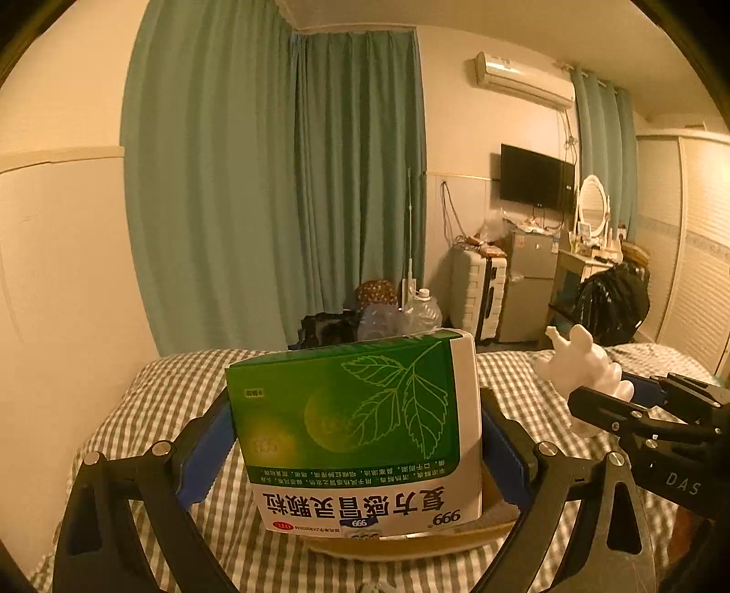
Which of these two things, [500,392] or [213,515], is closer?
[213,515]

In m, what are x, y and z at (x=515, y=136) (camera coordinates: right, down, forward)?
(1.256, -1.370, 1.599)

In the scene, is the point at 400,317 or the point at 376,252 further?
the point at 376,252

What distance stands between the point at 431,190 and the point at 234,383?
2099mm

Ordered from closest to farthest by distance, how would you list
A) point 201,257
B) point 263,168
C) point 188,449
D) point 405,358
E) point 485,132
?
point 188,449, point 405,358, point 201,257, point 263,168, point 485,132

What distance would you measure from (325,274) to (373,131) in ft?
3.914

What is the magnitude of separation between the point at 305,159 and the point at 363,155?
0.438 meters

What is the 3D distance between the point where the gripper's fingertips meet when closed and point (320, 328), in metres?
1.959

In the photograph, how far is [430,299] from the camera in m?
1.606

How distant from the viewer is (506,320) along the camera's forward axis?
69.34 inches

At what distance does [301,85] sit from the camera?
1.570m

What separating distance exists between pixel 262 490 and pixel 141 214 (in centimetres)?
73.3

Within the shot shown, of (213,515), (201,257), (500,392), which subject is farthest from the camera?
(201,257)

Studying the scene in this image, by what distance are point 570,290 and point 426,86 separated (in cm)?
190.6

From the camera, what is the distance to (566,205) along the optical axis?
1692mm

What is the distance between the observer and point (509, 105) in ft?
4.918

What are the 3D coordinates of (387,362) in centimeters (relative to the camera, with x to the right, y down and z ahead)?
(1.1, 1.6, 9.1)

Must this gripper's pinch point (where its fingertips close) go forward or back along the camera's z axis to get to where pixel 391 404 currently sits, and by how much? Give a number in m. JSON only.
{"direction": "back", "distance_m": 0.041}

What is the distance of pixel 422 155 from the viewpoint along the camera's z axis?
5.876 ft

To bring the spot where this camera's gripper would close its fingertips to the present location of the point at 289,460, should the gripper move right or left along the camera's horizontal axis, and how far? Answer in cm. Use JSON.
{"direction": "left", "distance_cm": 2.4}

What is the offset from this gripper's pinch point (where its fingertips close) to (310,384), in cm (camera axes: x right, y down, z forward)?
(-1.5, -1.0, -3.7)

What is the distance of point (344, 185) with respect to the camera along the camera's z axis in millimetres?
1971

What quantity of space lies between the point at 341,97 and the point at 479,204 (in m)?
1.339

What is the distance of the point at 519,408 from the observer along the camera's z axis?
15.86 inches

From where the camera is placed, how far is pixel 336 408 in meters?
0.091

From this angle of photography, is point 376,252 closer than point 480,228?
No

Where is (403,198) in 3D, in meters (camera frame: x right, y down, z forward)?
(0.375, -0.871, 1.993)
